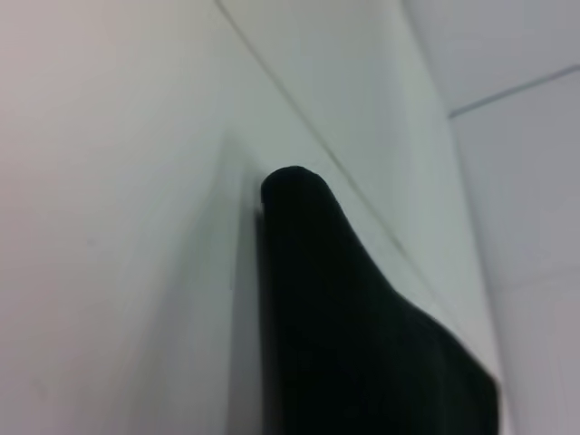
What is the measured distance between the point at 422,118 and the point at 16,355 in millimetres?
705

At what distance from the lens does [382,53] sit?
644mm

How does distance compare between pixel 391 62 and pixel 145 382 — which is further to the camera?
pixel 391 62

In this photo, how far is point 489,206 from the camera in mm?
960

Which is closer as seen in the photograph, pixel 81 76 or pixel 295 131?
pixel 81 76

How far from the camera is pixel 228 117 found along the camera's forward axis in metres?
0.269

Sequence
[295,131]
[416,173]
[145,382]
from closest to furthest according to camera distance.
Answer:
[145,382] → [295,131] → [416,173]

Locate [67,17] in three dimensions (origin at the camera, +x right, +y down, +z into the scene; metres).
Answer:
(-0.072, -0.068, 0.186)

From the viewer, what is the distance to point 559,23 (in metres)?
0.916

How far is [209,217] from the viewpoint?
0.227 metres

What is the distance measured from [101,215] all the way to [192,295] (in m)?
0.047

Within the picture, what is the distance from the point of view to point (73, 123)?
0.174 meters

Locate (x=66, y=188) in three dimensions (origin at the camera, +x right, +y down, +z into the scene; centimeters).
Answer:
(-6.4, -0.9, 16.3)

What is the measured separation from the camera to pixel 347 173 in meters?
0.413

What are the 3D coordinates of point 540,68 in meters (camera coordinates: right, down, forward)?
(0.455, -0.270, 0.988)

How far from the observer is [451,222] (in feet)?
2.476

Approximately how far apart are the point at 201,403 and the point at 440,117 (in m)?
0.836

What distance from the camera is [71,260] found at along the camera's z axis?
0.515 feet

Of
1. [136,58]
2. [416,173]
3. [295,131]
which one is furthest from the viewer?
[416,173]

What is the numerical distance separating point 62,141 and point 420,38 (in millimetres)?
886

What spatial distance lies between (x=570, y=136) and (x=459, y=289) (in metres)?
0.436

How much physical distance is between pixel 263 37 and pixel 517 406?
2.309ft
